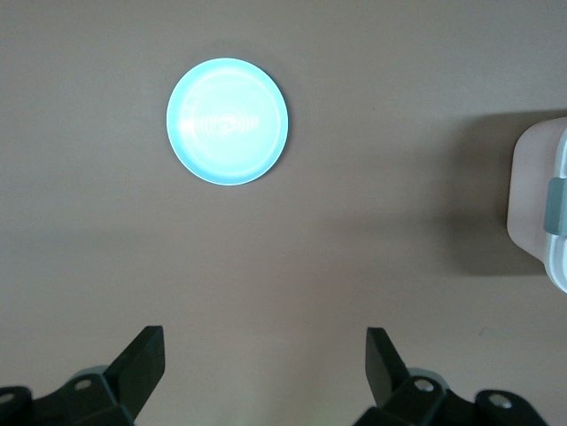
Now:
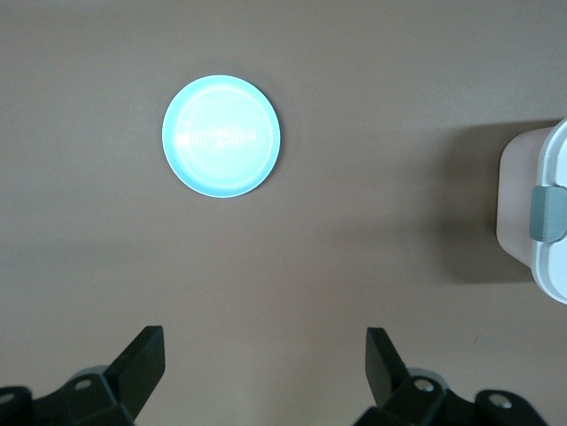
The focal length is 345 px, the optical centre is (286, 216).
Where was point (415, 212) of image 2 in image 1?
[425, 203]
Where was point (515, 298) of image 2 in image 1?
[523, 291]
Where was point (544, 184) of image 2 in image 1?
[562, 175]
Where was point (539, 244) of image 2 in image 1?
[553, 237]
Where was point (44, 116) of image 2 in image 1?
[45, 99]
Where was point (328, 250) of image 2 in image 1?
[334, 240]
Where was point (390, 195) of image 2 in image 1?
[399, 185]
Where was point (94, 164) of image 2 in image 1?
[96, 149]
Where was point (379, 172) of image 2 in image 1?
[389, 161]
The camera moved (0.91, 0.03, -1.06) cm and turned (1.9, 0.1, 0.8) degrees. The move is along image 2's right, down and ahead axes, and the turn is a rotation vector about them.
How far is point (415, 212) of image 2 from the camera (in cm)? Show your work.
In image 1: (425, 203)
Lens distortion: small
With the camera's turn undone = (425, 203) rotated by (-1.9, -0.1, -0.8) degrees = (424, 213)
Shift in x = 424 − 415 = 9 px, too small to triangulate
Depth by eye ≈ 55.4 cm
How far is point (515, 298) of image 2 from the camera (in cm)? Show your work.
In image 1: (523, 291)
Lens distortion: small
With the camera's turn undone = (523, 291) rotated by (-1.9, -0.1, -0.8) degrees = (525, 300)
Shift in x = 525 − 515 = 10 px
Pixels from centre = 525 − 286 = 239 px
Depth = (focal length × move right − pixels from centre × move ahead) ÷ shift = (345 × 0.91 − 239 × (-1.06)) ÷ 10 = (313.95 − (-253.34)) ÷ 10 = 567.29 ÷ 10 = 56.7 cm
